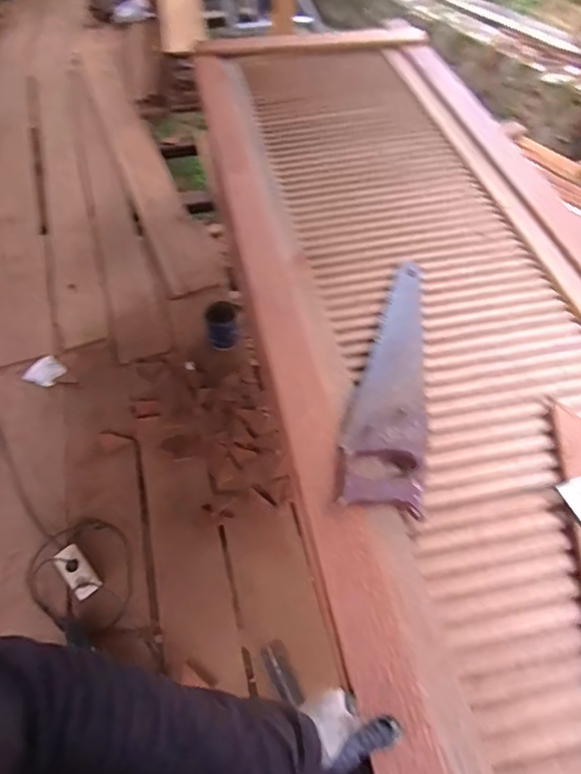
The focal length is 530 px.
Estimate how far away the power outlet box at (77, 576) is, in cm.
138.3
